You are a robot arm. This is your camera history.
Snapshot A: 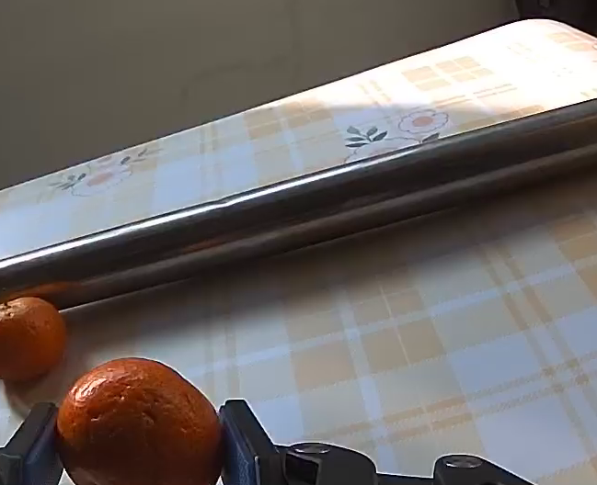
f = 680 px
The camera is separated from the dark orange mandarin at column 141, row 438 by 4.6 inches.
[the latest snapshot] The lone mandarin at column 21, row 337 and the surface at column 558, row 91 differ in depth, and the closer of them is the lone mandarin at column 21, row 337.
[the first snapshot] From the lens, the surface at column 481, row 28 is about 55.5 inches away.
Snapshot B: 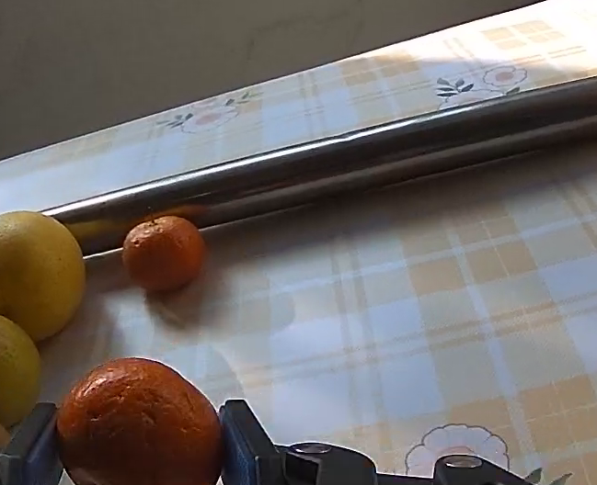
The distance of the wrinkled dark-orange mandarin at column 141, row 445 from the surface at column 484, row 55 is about 14.7 inches.
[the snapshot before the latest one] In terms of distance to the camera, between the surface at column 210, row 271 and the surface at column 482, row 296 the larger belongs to the surface at column 210, row 271.
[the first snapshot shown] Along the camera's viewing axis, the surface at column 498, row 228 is 10.3 inches out.
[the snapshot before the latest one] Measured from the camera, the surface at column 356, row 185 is 10.6 inches away.
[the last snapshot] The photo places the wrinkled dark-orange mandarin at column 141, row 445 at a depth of 4.6 inches.
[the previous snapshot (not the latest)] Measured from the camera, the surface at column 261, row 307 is 10.0 inches away.
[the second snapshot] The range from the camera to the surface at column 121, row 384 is 4.8 inches.
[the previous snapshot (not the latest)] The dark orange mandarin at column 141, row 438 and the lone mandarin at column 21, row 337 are 5.6 inches apart.
